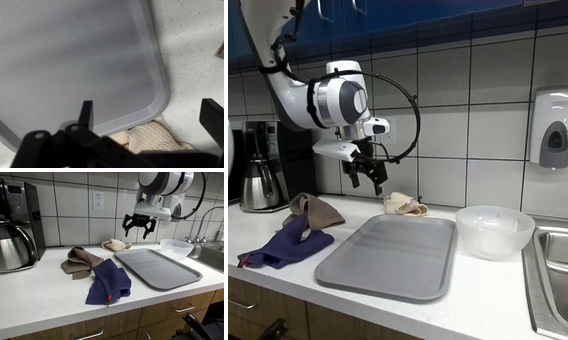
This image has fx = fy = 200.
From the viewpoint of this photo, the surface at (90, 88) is 323 mm away.
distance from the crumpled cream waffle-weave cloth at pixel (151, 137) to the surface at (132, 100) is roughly 77 mm
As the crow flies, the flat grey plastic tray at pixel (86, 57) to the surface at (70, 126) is 188 mm.
